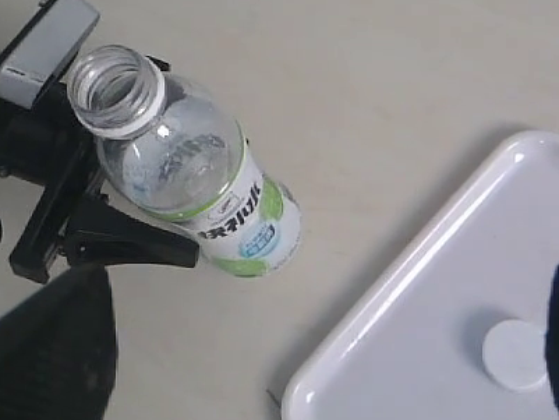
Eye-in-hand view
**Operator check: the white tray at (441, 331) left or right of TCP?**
Right

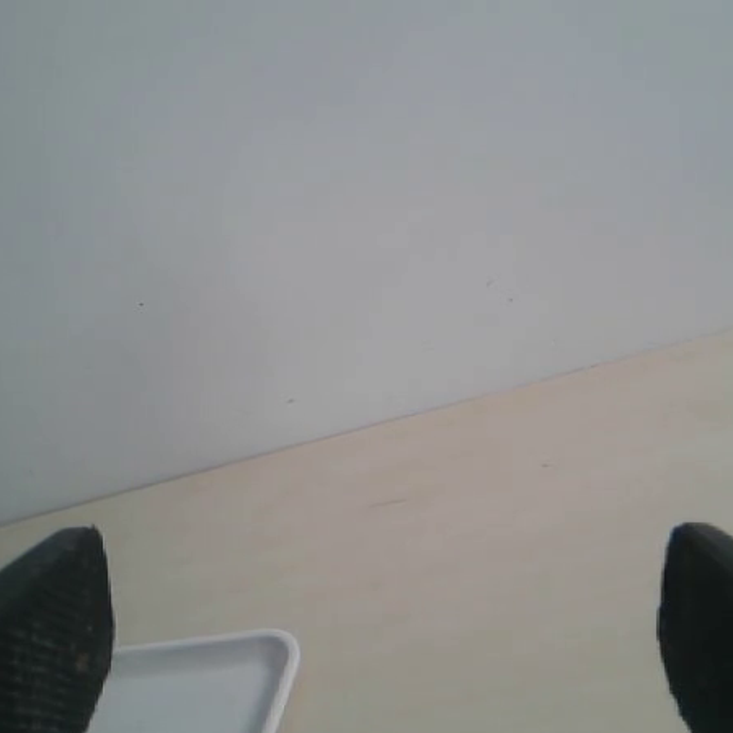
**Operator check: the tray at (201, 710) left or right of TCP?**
Left

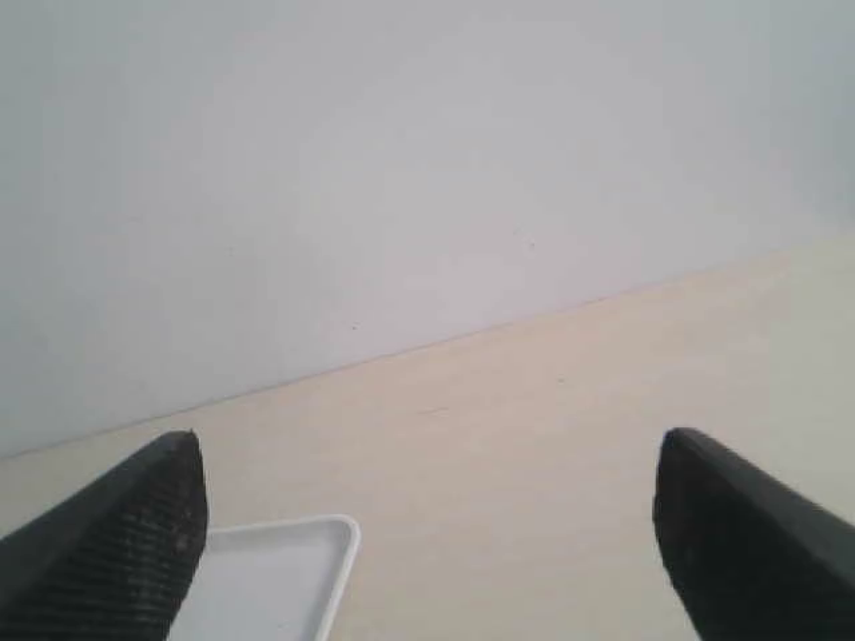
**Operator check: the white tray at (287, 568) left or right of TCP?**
Left

